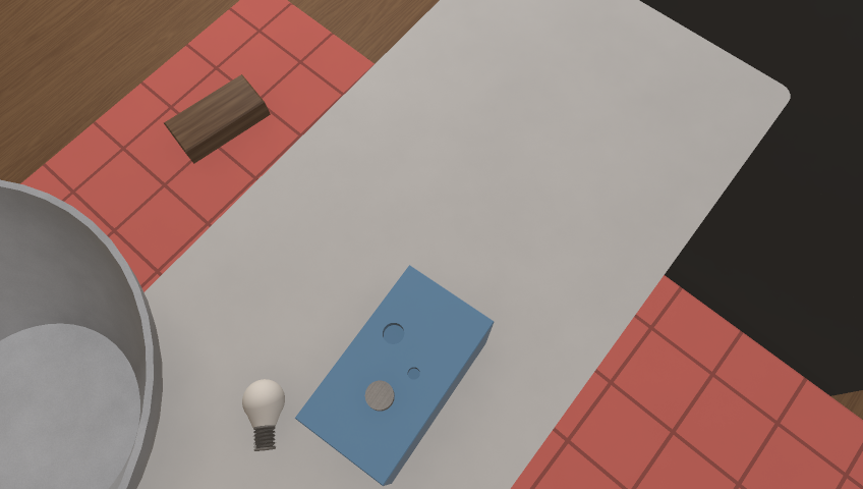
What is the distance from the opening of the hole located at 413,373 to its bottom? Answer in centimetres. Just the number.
0.5
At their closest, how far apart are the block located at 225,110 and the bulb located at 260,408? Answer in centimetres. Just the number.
17.8
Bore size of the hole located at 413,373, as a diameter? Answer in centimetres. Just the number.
0.7
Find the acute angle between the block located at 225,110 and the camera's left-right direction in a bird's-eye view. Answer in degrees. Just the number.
38
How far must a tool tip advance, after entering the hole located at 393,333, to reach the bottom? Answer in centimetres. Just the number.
0.6
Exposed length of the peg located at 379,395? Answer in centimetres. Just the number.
0.7
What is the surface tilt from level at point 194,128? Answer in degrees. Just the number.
0
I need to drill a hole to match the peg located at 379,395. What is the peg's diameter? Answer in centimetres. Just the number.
1.6
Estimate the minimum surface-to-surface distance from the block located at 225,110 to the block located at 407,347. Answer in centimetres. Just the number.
18.5
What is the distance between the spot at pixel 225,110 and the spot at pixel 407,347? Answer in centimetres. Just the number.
24.0
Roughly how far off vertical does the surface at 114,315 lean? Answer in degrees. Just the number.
31
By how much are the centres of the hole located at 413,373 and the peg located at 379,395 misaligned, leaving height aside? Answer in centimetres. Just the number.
2.2
